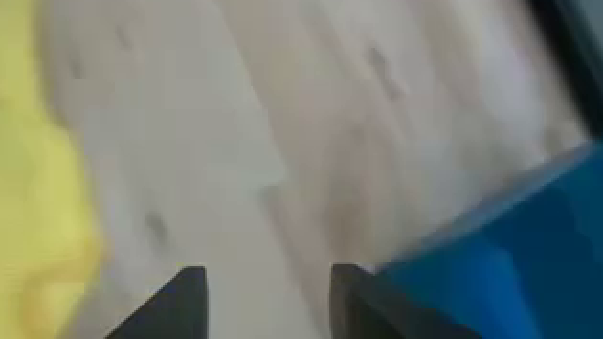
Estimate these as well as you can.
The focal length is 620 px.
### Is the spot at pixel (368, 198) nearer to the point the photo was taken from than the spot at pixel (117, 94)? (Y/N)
N

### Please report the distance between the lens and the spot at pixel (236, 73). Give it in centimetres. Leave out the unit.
28.6

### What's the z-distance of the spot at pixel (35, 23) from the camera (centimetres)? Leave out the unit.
23.9

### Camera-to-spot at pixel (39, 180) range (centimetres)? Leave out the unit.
22.3

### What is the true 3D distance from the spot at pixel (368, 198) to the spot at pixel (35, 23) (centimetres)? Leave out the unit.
17.2

